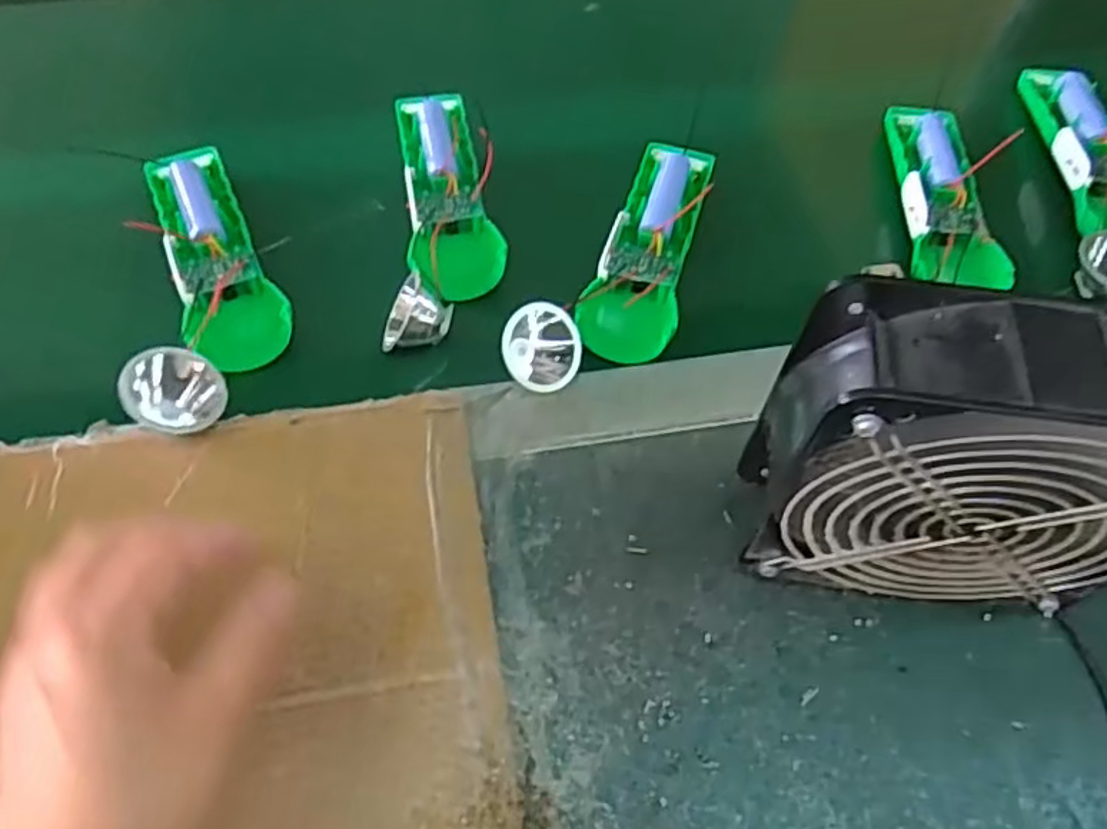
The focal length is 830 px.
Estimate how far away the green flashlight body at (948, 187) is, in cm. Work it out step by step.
Edge pixels: (932, 108), (965, 286)
Actual size ≈ 10.5 cm
Size in the image = √((965 - 932)² + (286 - 108)²) = 181 px
Distance = focal length · actual size / size in the image = 830 · 10.5 / 181 = 48.1 cm
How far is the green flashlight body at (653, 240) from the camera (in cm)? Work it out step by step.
Edge pixels: (666, 144), (613, 364)
Actual size ≈ 12.5 cm
Size in the image = √((666 - 613)² + (364 - 144)²) = 226 px
Distance = focal length · actual size / size in the image = 830 · 12.5 / 226 = 45.9 cm
